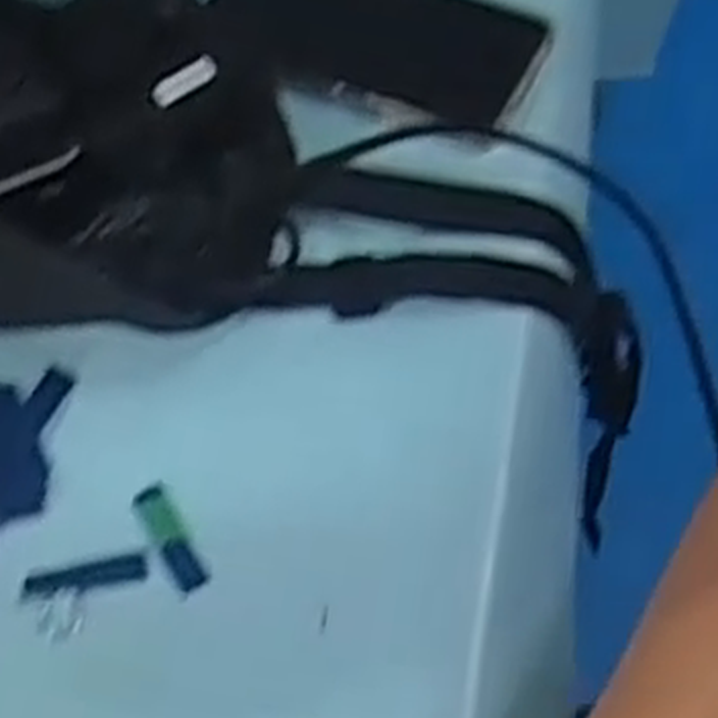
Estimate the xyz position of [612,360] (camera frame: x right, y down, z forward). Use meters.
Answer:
(0.127, 0.000, 0.732)

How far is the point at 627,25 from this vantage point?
104.7 centimetres

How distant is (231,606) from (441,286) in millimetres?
159

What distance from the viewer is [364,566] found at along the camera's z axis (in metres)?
0.573

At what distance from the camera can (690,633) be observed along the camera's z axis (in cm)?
41.6

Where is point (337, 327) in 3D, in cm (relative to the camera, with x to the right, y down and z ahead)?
(-0.9, -1.3, 61.2)

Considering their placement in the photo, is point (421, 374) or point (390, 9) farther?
point (390, 9)

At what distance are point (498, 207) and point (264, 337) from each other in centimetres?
11.8

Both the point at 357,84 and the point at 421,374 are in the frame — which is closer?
the point at 421,374

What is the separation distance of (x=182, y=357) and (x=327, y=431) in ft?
0.217

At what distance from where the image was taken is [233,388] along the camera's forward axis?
1.961ft

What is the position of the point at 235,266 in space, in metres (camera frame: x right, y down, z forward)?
(-0.053, -0.040, 0.621)

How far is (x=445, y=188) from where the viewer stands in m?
0.634

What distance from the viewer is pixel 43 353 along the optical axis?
609 mm

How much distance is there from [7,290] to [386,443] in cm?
16.8

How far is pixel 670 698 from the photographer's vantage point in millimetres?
401

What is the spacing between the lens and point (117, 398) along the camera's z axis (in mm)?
594

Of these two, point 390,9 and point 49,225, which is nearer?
point 49,225

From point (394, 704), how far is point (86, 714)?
111 millimetres

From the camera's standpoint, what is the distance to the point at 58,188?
2.012 ft

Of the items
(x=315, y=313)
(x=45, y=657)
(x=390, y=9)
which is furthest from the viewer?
(x=390, y=9)

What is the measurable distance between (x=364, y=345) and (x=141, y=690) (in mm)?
163

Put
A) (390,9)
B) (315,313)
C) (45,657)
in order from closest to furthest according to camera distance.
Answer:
(45,657) → (315,313) → (390,9)
